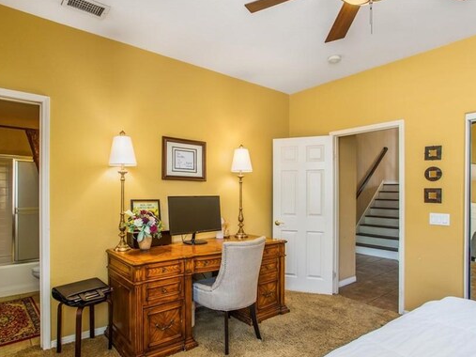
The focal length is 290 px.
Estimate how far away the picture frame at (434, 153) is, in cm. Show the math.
Edge pixels: (424, 152), (442, 152)
True span ≈ 18.1 cm
Span in the image = 442 - 424 = 18 px
Distance = focal length · true span / span in the image = 290 · 18.1 / 18 = 291.6 cm
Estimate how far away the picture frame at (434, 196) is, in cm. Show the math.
Edge pixels: (423, 195), (442, 195)
True span ≈ 18.5 cm
Span in the image = 442 - 423 = 19 px
Distance = focal length · true span / span in the image = 290 · 18.5 / 19 = 282.4 cm
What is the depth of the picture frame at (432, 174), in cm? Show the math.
Edge pixels: (424, 174), (442, 174)
True span ≈ 18.6 cm
Span in the image = 442 - 424 = 18 px
Distance = focal length · true span / span in the image = 290 · 18.6 / 18 = 299.7 cm
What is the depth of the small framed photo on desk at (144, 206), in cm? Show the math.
Edge pixels: (130, 209), (160, 209)
True span ≈ 31.4 cm
Span in the image = 160 - 130 = 30 px
Distance = focal length · true span / span in the image = 290 · 31.4 / 30 = 303.5 cm
